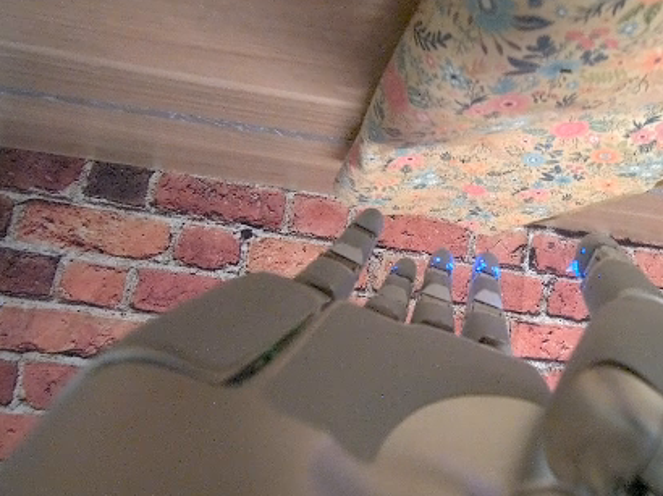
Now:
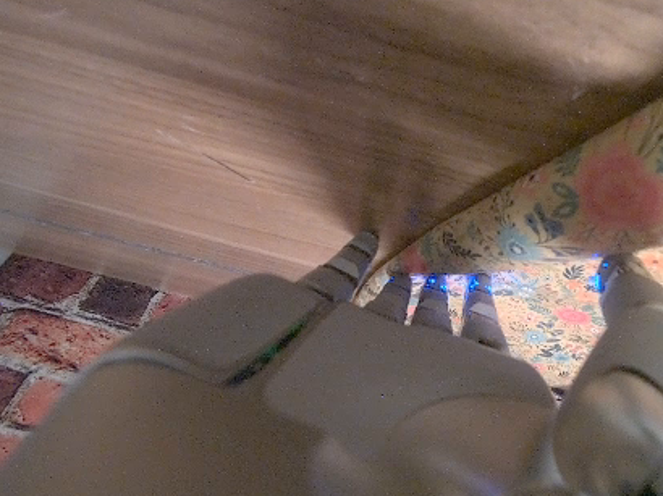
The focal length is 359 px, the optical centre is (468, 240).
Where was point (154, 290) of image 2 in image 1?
[150, 170]
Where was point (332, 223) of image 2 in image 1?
[287, 16]
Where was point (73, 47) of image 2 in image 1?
out of view
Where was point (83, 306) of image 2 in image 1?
[86, 192]
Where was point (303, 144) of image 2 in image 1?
out of view
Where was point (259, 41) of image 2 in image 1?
out of view
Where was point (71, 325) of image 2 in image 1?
[82, 211]
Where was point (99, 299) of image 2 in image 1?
[100, 184]
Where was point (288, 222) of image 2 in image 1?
[243, 25]
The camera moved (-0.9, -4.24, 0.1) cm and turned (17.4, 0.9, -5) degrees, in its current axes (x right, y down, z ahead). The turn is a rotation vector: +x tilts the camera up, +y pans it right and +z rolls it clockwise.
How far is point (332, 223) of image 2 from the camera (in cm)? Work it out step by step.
In image 1: (287, 16)
Lens distortion: small, but non-square pixels can throw off triangulation
Depth ≈ 19.4 cm
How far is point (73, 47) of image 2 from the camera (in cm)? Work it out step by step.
In image 1: out of view, so can't triangulate
Depth ≈ 11.5 cm
